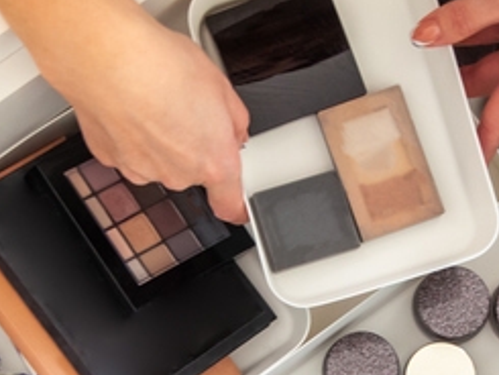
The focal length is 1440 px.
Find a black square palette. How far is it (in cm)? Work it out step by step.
Position in the image: (141, 225)
Edges: (39, 170), (214, 265)
Span in pixels = √((214 - 39)² + (265 - 170)²) = 199 px
Physical span ≈ 10.1 cm
Depth = focal length × physical span / span in pixels = 1440 × 10.1 / 199 = 73.1 cm
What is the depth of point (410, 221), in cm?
72.9
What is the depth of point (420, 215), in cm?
72.9
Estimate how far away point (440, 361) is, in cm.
78.3
